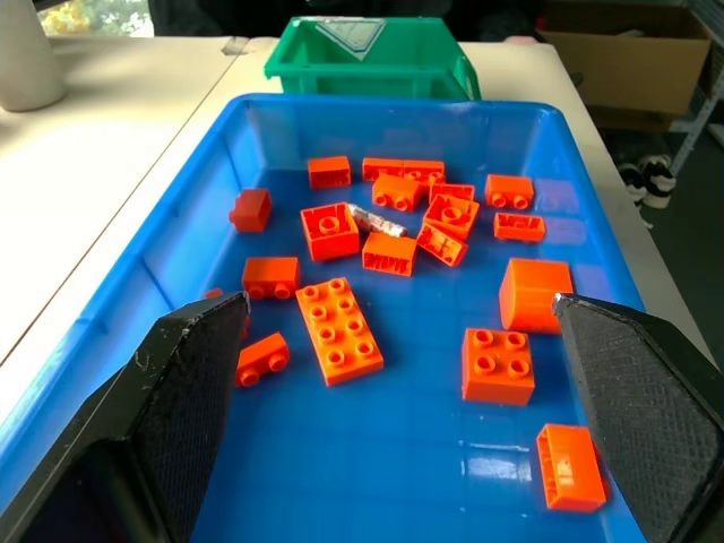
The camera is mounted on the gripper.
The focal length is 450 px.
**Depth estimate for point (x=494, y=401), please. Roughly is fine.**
about 21 centimetres

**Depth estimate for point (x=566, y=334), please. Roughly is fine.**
about 10 centimetres

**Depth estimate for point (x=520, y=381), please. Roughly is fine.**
about 20 centimetres

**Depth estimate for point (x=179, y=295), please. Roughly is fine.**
about 24 centimetres

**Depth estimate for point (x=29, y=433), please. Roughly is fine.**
about 15 centimetres

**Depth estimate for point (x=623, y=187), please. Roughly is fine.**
about 34 centimetres

